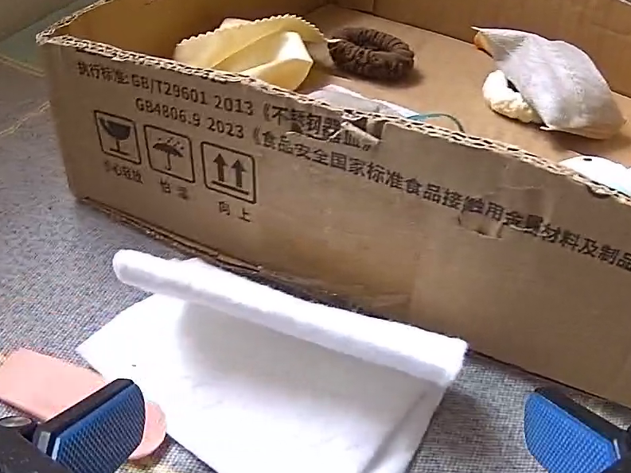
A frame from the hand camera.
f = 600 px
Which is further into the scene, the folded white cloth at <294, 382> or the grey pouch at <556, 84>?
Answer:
The grey pouch.
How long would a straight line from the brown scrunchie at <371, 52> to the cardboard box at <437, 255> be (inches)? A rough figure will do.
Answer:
6 in.
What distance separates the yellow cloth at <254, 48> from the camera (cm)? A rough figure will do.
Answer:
26 cm.
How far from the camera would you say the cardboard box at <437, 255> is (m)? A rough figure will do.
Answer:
0.17 m.
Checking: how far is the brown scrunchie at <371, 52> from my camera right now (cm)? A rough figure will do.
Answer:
30 cm.
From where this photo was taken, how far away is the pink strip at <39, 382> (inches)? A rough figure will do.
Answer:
7 in.
